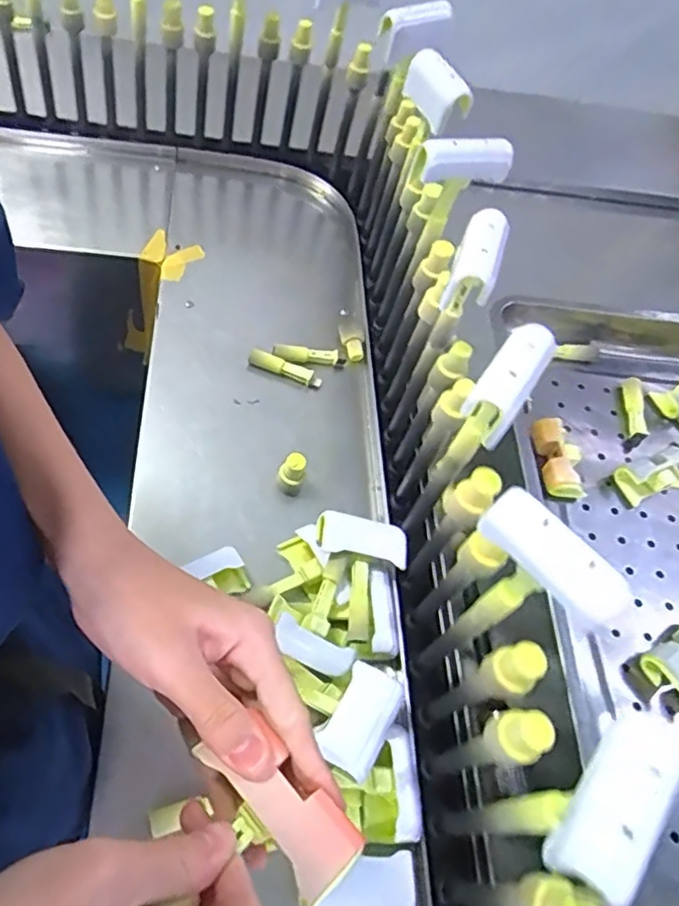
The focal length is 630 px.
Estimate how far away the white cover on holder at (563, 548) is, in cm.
31.7
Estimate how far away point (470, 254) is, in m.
0.423
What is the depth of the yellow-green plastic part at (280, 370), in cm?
67.2
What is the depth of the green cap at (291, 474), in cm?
58.9
